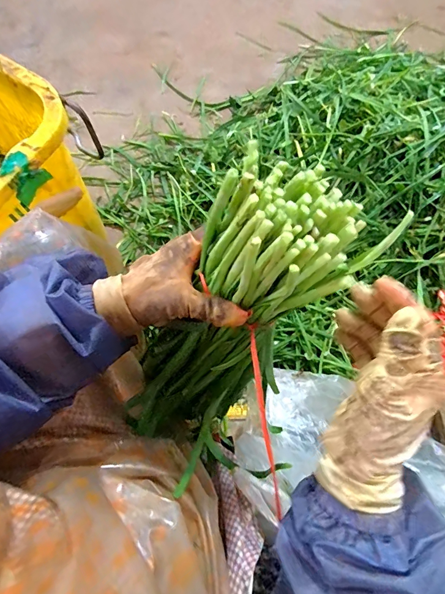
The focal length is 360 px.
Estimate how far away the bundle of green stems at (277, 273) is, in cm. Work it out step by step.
Opposite edges: (412, 212), (179, 488)
Physical span ~ 34.4 cm
Span in pixels = sqrt((412 - 179)**2 + (488 - 212)**2) = 361 px
Depth = focal length * physical span / span in pixels = 360 * 34.4 / 361 = 34.3 cm
